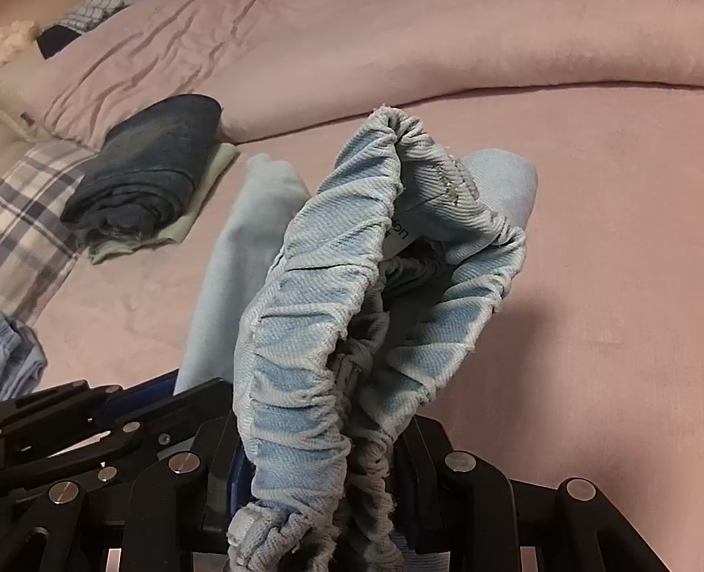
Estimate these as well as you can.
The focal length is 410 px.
How much distance separates the camera from point (x=55, y=107) in centimeters? A rough figure will do.
Answer:
61 cm
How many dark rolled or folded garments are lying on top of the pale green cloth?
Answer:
There is one dark garment on the pale green cloth.
How far from the camera would you say point (x=512, y=260) is in centimeters? A rough figure will do.
Answer:
9 cm
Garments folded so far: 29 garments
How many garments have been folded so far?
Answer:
So far, 29 garments have been folded.
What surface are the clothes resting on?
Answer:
They are on a bed with pink bedding.
What's the extra depth of point (x=641, y=302) beyond the waistband at pixel (x=322, y=376) in centimeters? A rough figure will do.
Answer:
12 cm
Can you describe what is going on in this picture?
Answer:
Black gripper jaws at the bottom of the view are around a light blue denim garment with a gathered, elastic-looking waist. Behind it, a dark folded garment lies on top of a pale green one. Some plaid fabric and more blue cloth can be seen at the left.
